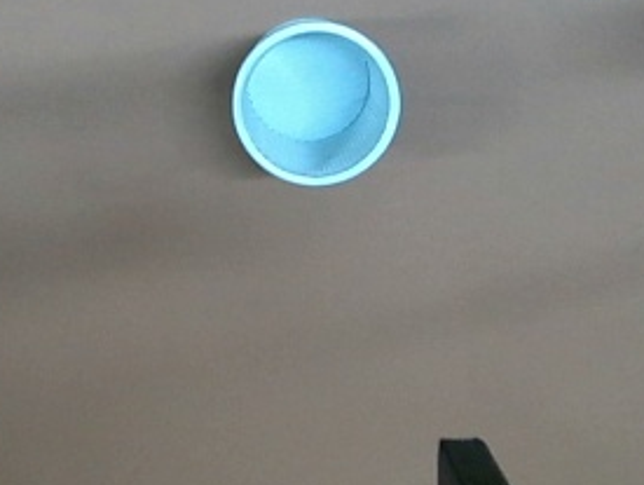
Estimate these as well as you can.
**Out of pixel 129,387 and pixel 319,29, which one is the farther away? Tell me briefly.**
Pixel 129,387 is more distant.

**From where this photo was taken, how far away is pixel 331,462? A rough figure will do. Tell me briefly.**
That's 67 cm.

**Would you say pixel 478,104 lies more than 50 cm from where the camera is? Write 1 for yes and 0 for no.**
1

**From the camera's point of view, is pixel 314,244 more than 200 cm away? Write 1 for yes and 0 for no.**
0

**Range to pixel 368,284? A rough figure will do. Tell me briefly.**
Approximately 63 cm.

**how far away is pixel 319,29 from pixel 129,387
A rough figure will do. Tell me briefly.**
Roughly 30 cm in a straight line.

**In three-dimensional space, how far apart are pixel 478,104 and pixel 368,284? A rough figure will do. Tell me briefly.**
Roughly 14 cm.

